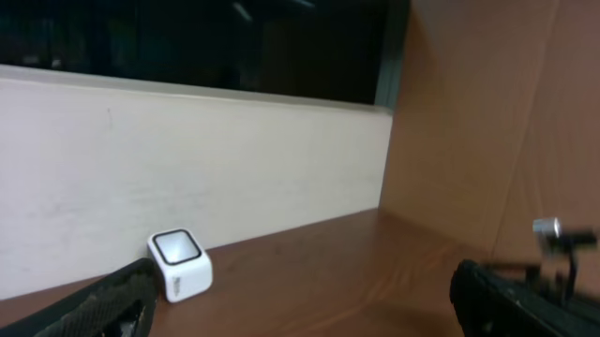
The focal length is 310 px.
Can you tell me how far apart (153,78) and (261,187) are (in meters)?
0.354

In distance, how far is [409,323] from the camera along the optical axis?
0.562 meters

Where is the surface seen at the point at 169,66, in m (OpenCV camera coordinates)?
(-0.280, -0.216, 0.639)

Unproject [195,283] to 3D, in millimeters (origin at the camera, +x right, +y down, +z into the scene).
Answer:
(-196, 210, 557)

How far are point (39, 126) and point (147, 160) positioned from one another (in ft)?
0.563

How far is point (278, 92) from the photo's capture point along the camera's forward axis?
832 millimetres

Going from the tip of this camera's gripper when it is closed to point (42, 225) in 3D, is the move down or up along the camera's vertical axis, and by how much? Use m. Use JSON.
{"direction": "down", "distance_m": 0.062}

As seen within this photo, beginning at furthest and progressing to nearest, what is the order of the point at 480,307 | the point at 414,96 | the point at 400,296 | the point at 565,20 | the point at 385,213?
1. the point at 385,213
2. the point at 414,96
3. the point at 565,20
4. the point at 400,296
5. the point at 480,307

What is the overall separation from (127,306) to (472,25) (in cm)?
107.0

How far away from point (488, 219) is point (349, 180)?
0.432 metres

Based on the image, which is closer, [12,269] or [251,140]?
[12,269]

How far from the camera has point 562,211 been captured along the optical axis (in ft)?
2.505

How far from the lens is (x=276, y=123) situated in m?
0.778

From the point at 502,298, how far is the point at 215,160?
669 millimetres

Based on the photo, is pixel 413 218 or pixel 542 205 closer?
pixel 542 205

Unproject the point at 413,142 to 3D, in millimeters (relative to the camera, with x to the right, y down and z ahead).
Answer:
(389, -92, 1058)

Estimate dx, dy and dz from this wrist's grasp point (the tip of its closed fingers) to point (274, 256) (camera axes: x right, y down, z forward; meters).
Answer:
(-0.067, 0.179, 0.643)

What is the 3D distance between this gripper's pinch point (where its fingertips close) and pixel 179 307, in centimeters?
52.7

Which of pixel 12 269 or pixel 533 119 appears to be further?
pixel 533 119

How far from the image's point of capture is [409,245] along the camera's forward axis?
2.931ft

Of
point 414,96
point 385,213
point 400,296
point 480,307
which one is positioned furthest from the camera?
point 385,213

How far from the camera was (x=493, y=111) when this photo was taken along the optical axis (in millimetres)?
861

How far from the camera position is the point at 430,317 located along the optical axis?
584mm

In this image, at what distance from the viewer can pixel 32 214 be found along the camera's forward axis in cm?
50.0

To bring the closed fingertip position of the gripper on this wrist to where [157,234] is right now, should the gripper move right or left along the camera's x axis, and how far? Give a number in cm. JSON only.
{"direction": "left", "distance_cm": 28.1}

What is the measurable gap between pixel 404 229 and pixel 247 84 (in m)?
0.672

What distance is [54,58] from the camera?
518 mm
